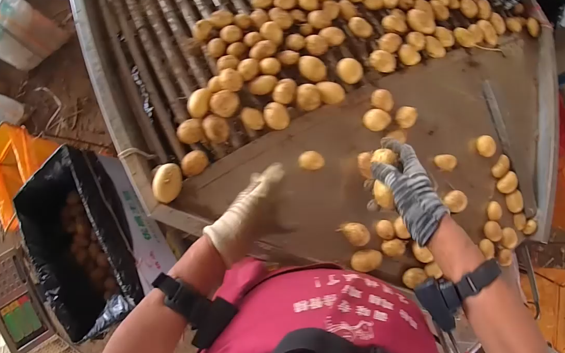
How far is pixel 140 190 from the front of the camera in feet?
1.510

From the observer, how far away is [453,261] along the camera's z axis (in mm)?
321

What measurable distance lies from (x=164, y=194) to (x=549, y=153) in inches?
29.63

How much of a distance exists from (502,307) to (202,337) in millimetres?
351

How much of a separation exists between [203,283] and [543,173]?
0.694 metres

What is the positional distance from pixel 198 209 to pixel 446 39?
1.842 ft

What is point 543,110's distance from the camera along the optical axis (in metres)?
0.533

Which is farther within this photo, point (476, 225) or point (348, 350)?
point (476, 225)

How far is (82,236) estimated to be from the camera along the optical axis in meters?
0.729

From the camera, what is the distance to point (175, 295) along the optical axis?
0.322 metres

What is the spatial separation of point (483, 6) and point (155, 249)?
991 mm

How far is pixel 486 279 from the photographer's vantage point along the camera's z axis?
0.294 meters

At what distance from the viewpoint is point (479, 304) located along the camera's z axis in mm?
290

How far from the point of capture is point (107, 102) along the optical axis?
47.1cm

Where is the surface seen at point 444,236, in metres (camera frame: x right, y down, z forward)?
(0.189, 0.067, 0.332)

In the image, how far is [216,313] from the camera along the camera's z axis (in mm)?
343

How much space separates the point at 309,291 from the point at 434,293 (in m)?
0.148

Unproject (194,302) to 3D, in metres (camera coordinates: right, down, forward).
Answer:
(-0.103, 0.141, 0.331)

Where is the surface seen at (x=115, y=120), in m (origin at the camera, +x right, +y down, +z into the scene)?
(-0.275, -0.099, 0.467)
